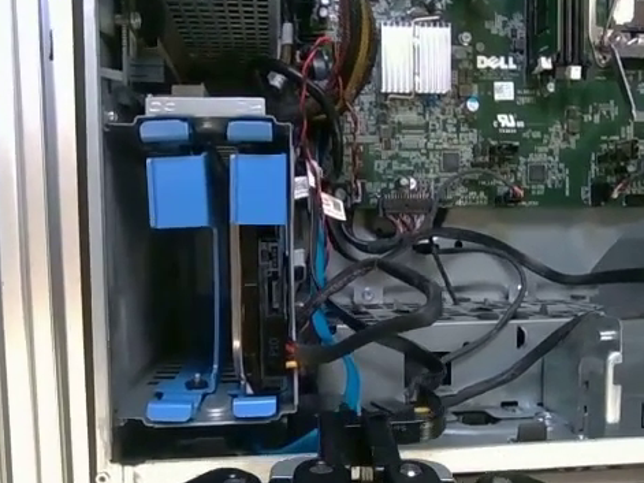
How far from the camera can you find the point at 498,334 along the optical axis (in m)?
0.27

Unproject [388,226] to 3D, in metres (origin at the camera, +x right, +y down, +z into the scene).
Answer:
(0.043, -0.009, 0.352)

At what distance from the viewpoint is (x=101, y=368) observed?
0.19m

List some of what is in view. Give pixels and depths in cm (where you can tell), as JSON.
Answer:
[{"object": "disk", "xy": [267, 301], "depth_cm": 20.9}, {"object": "blue wire", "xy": [352, 382]}, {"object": "black connector", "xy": [414, 413], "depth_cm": 16.8}]

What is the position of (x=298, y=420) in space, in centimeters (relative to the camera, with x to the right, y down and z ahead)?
(-0.9, 7.0, 20.9)

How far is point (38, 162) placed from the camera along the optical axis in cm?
34.6

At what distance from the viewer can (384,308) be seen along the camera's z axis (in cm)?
33.3

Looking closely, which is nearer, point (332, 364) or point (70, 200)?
point (332, 364)

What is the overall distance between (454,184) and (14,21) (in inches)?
11.83

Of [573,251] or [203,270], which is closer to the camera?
[203,270]

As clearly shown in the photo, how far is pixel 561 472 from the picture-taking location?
0.20 meters

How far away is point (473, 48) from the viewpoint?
35.5 cm

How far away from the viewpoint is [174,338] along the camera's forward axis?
316mm

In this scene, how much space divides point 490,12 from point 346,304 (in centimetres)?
20.8

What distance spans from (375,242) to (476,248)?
0.08 metres

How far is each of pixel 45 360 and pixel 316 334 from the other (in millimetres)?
203

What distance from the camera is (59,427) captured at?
343mm

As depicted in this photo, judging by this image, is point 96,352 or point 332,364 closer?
point 96,352
